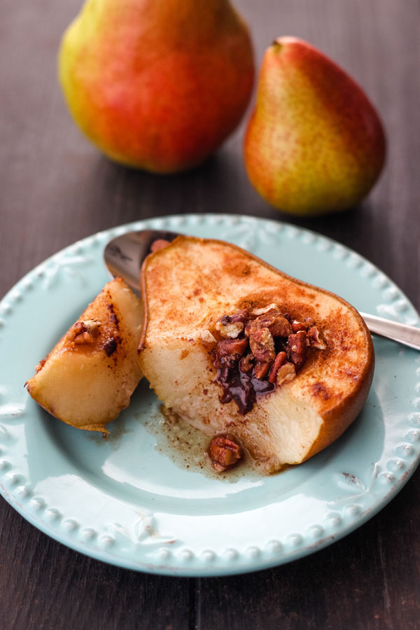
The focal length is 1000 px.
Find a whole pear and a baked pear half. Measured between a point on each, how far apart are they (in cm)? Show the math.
Whole pear: at (311, 134), depth: about 40.5 cm
Baked pear half: at (250, 353), depth: about 33.4 cm
Difference in the image plane: about 9.1 cm
Depth difference = 40.5 - 33.4 = 7.1 cm
Total distance = sqrt(difference in the image plane^2 + depth difference^2) = sqrt(9.1^2 + 7.1^2) = 11.5 cm
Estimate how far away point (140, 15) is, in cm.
41.4
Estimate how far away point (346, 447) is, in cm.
32.6
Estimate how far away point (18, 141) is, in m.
0.493
